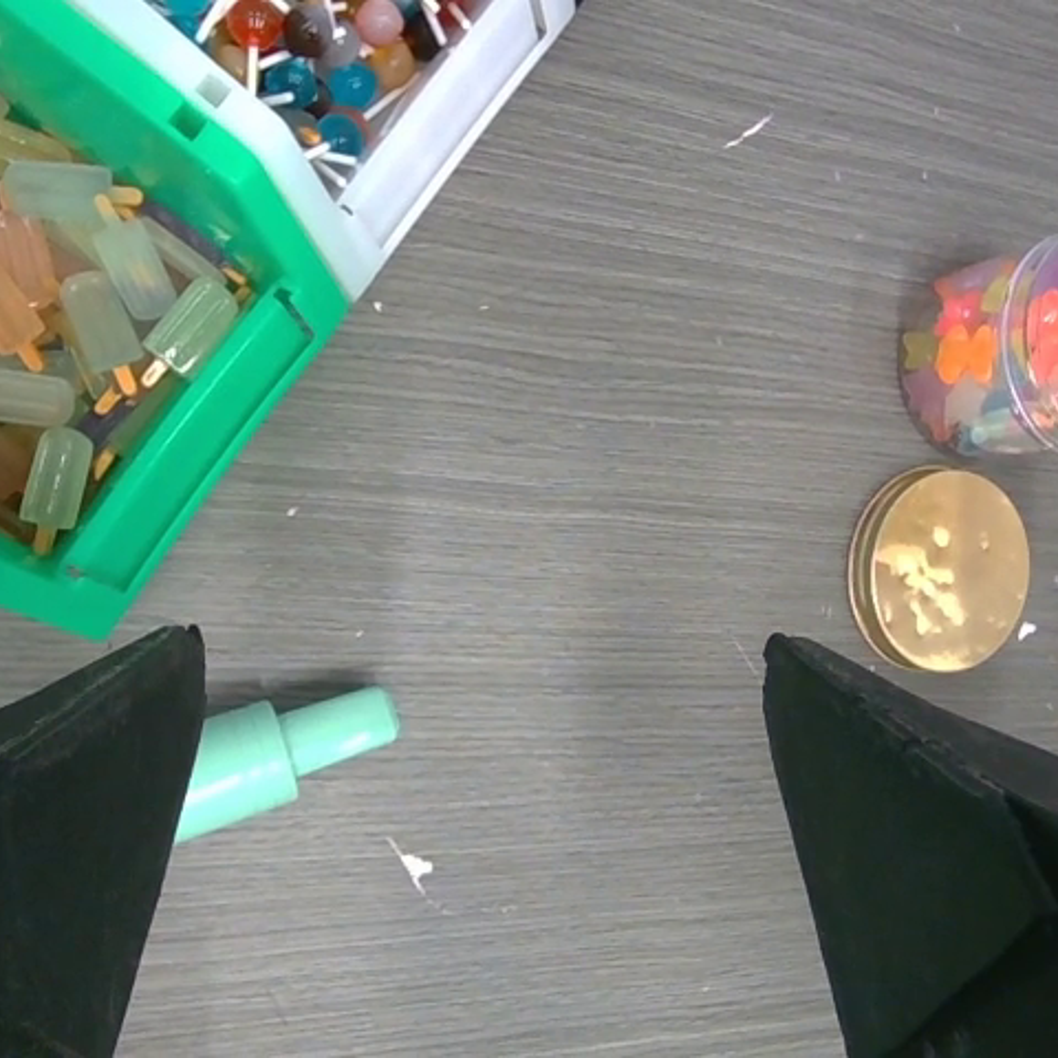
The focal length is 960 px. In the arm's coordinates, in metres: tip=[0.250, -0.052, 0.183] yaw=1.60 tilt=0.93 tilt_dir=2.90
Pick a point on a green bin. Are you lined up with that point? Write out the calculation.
Green bin: pixel (80, 89)
Going straight down, the gripper lands at: (313, 597)
Gap right in the picture: about -0.066 m
Gap up in the picture: about 0.125 m
Picture right, in the arm's axes = (cos(yaw), sin(yaw)) = (cos(1.60), sin(1.60)) = (-0.029, 1.000)
Picture up, in the arm's axes = (-sin(yaw), cos(yaw)) = (-1.000, -0.029)
Move = gap right * picture right + gap up * picture up = -0.066 * (-0.029, 1.000) + 0.125 * (-1.000, -0.029) = (-0.123, -0.070) m
Target = tip + move = (0.250, -0.052) + (-0.123, -0.070) = (0.127, -0.122) m
Length of the move = sqrt((-0.123)^2 + (-0.070)^2) = 0.142 m
Lined up (within 0.02 m)? 0.142 >= 0.02, so no
